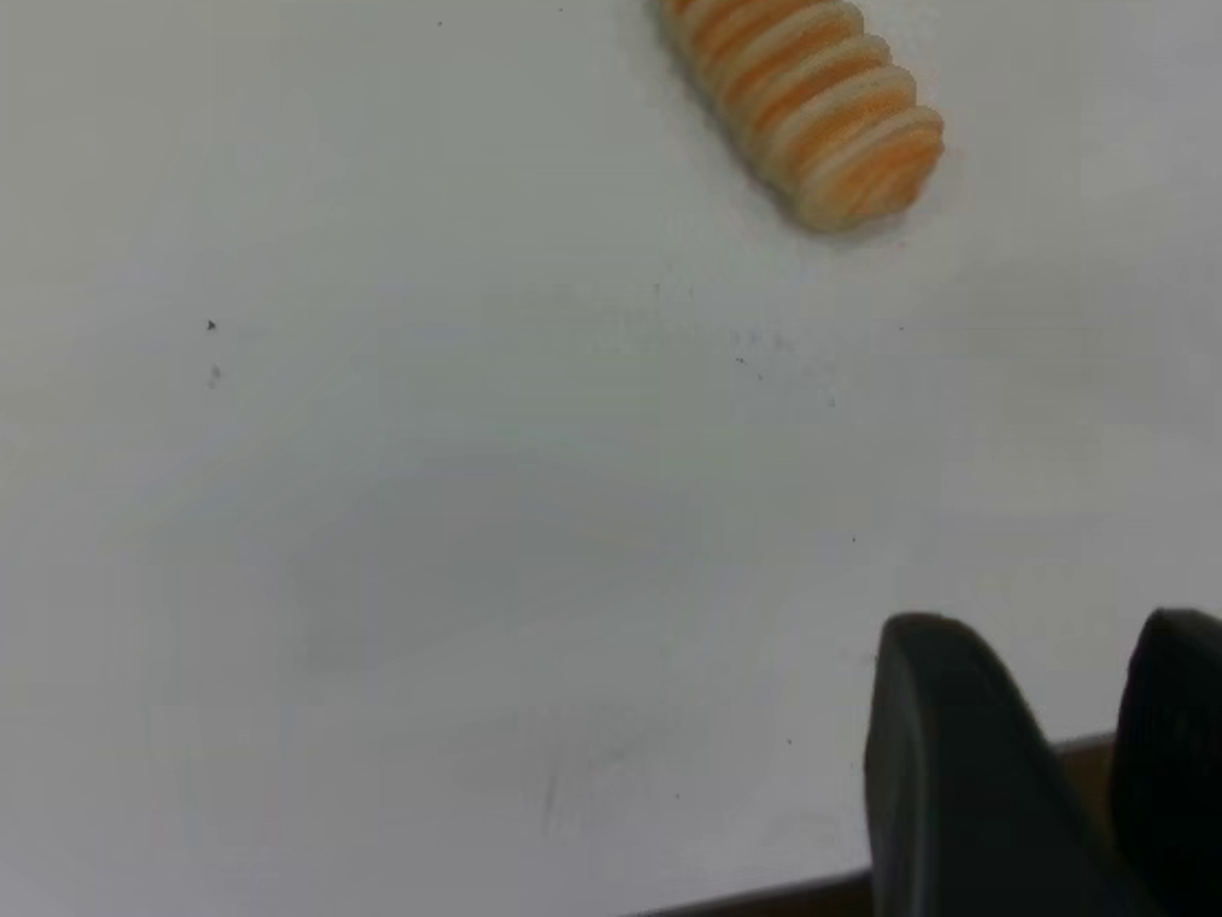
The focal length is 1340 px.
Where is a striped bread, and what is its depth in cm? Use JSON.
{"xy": [814, 102], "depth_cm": 48.1}
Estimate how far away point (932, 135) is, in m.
0.48
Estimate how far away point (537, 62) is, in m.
0.54
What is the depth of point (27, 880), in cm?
41.1
